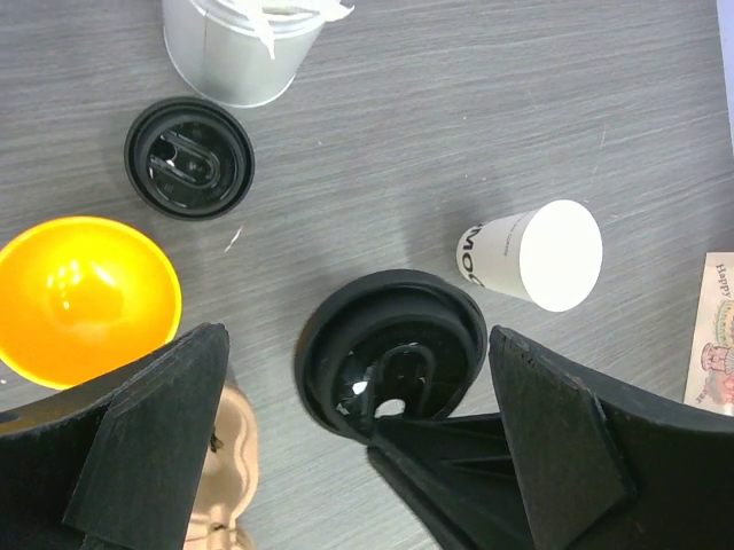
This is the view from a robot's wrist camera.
**To grasp the black lid located at 189,157, what opening width is needed, in meters?**
~0.087 m

**Tell me if the cup located at 539,257 would slide into a 0.043 m opening without touching the sides.**
nope

**What is the distance between the yellow bowl located at 90,291 and the cup located at 539,257, measured point to point, in meters?**
~0.334 m

**Could you estimate how far the cup located at 539,257 is from the camera, in meters?**
~0.352 m

